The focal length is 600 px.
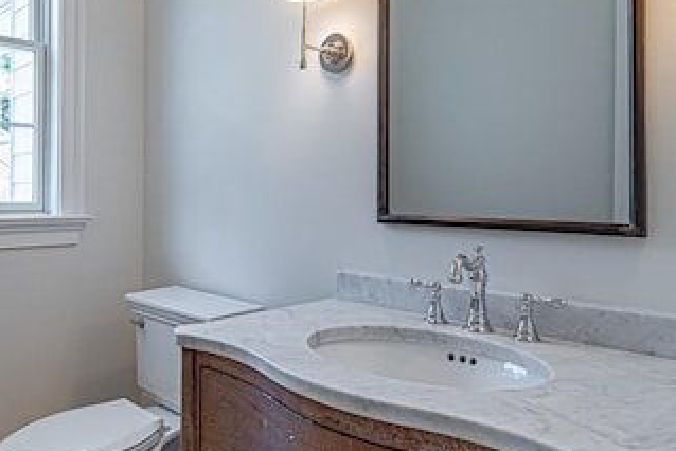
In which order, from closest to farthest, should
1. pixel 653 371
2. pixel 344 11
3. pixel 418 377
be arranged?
pixel 653 371
pixel 418 377
pixel 344 11

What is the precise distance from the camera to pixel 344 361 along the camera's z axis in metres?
1.44

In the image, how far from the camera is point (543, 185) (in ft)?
4.75

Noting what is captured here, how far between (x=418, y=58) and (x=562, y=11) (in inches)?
14.2

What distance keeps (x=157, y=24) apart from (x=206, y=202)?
32.1 inches

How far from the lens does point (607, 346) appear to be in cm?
134

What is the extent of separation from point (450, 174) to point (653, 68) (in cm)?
48

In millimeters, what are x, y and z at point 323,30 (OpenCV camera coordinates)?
(-55, -595, 1814)

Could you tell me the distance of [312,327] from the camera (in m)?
1.42

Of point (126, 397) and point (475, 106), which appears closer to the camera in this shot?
point (475, 106)

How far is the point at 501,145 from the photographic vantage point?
1.51 meters

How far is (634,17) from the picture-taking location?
1.31 m

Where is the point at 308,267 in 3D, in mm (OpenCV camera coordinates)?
(-105, 129, 1893)

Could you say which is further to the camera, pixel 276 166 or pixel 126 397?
pixel 126 397

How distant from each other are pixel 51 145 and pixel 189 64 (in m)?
0.63

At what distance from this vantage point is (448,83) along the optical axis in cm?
158

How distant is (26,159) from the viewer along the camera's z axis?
220 centimetres

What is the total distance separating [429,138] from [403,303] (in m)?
0.44

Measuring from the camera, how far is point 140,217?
2504 mm

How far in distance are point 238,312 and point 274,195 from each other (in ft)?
1.30

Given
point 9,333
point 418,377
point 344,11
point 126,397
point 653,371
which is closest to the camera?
point 653,371

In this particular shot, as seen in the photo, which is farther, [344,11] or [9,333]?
[9,333]

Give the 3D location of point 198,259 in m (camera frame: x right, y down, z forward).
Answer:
(-0.55, 0.13, 2.25)
